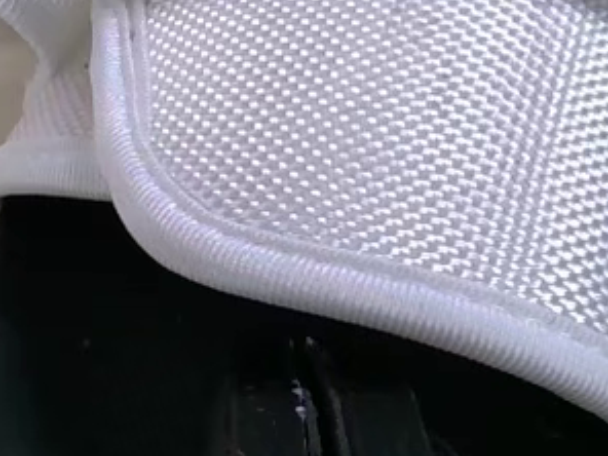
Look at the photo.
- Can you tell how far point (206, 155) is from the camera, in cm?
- Around 8.6 centimetres.
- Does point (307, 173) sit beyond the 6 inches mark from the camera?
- nope
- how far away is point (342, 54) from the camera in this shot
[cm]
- About 9.0 centimetres from the camera.
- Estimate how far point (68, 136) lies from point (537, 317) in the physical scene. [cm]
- approx 6.0 centimetres
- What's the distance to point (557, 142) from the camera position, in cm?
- Depth: 8.8 centimetres.
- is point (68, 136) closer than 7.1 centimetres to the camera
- nope
